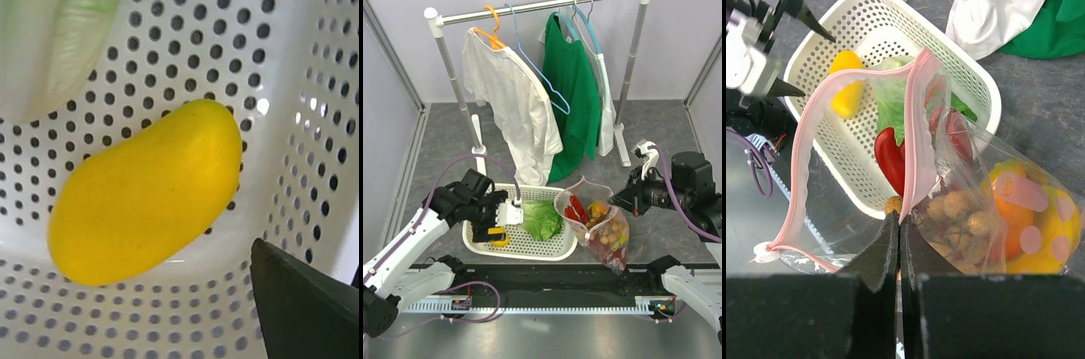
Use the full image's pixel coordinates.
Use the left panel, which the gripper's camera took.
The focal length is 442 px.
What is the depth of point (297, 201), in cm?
20.9
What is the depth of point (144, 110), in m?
0.240
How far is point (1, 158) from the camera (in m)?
0.268
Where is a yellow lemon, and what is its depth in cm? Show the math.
Location: (146, 192)
Endpoints: (49, 252), (241, 146)
Size in pixels = sqrt((241 - 49)**2 + (252 - 146)**2) = 219 px
Actual size ~ 11.1 cm
Distance = focal length * actual size / size in pixels = 442 * 11.1 / 219 = 22.4 cm
